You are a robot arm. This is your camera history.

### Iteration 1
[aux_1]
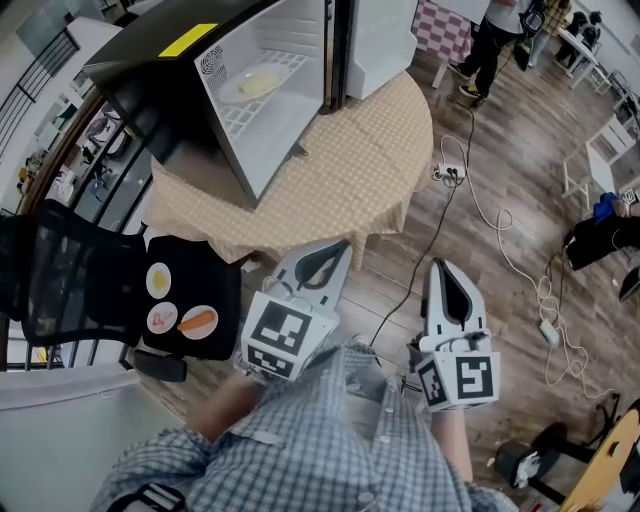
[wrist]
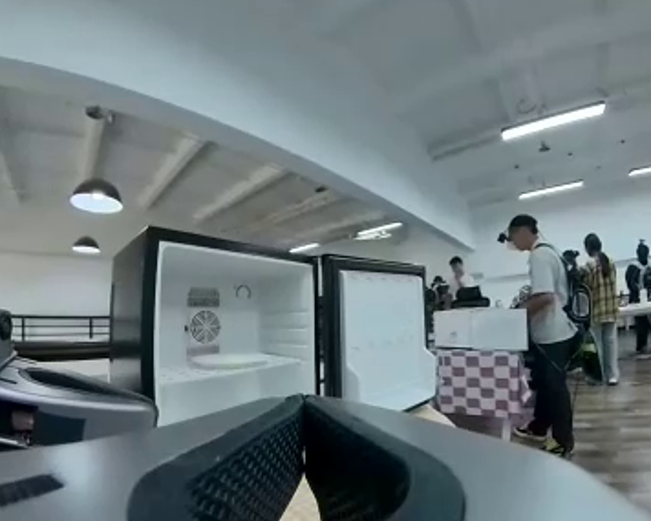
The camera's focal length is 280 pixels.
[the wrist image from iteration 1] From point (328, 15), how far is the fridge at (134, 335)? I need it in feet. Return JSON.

{"estimate_ft": 9.5}


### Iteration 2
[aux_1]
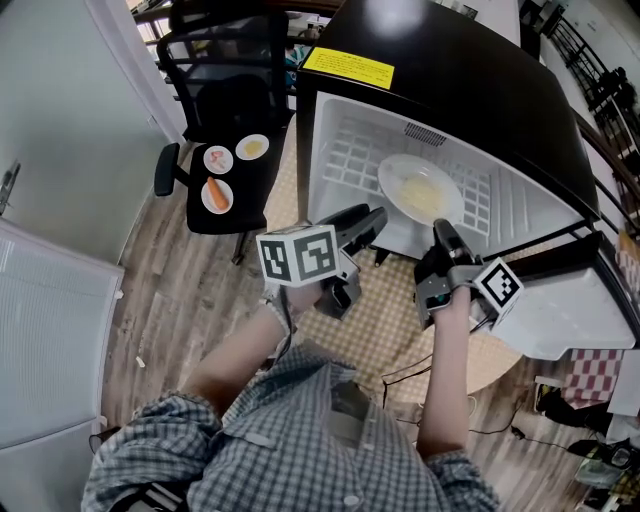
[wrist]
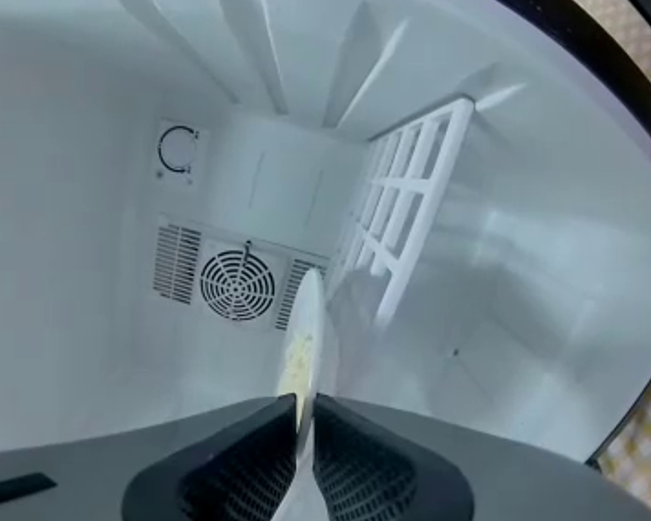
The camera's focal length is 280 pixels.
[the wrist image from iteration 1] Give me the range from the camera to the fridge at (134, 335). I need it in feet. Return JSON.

{"estimate_ft": 1.3}

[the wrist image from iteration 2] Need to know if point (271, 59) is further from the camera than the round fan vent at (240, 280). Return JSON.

{"estimate": false}

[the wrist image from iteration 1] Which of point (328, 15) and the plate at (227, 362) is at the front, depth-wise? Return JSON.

{"estimate": "plate at (227, 362)"}

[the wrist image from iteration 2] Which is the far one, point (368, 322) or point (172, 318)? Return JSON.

{"estimate": "point (172, 318)"}

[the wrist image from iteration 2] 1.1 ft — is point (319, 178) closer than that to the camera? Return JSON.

{"estimate": true}

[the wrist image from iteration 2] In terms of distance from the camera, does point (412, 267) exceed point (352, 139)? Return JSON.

{"estimate": false}

